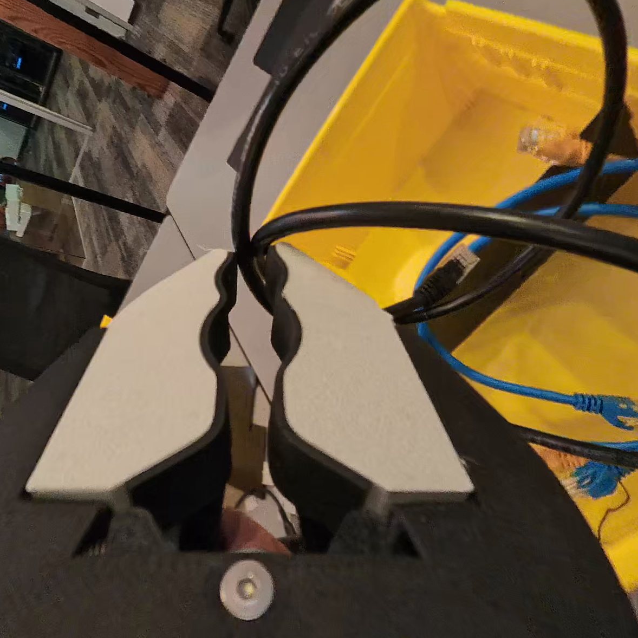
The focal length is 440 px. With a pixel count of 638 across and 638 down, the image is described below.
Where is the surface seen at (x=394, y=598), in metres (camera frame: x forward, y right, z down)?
(0.053, 0.007, 0.030)

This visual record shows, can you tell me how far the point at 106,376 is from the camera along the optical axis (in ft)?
0.25

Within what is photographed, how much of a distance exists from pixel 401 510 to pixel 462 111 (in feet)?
1.21

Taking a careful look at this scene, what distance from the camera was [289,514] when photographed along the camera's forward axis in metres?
0.45

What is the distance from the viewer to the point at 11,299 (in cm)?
99.2

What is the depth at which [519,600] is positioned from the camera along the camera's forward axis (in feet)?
0.19

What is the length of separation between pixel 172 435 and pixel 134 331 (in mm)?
29

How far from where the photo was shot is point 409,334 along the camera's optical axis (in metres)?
0.10

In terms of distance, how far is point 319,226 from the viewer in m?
0.11

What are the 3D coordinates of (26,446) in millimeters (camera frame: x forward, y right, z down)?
(64, -47, 20)

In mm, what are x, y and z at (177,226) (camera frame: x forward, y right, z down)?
(694, -244, -158)

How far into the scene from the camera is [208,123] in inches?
26.13

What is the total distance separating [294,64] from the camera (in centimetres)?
10.4

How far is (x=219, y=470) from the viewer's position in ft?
0.25
